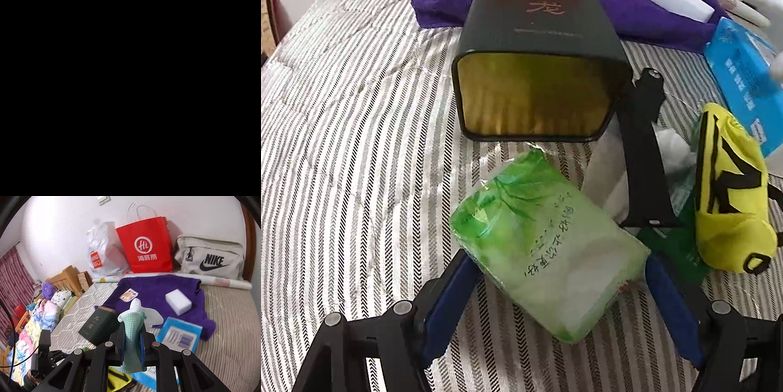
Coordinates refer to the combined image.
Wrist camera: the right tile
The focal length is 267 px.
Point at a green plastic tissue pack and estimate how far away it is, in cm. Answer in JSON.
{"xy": [549, 251], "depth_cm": 10.1}
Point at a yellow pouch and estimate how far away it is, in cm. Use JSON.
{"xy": [727, 194], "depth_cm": 13.3}
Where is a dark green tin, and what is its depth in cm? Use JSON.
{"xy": [540, 55], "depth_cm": 9.8}
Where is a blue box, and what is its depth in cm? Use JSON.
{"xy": [766, 90], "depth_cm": 15.8}
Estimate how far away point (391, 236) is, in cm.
11.3
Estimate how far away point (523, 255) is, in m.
0.100
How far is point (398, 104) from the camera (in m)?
0.147
